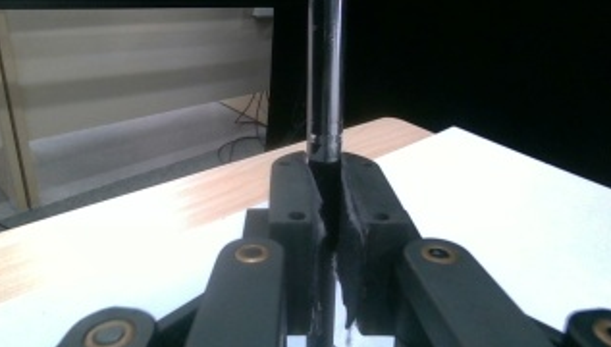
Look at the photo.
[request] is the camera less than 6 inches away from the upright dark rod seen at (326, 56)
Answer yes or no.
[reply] yes
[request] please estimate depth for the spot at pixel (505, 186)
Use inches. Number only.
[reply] 18.2
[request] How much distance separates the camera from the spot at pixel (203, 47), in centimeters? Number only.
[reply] 156.6
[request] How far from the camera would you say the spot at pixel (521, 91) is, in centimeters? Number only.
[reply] 112.3
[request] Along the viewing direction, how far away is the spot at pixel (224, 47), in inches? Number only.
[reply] 64.3
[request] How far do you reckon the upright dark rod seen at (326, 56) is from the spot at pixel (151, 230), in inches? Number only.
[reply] 11.7
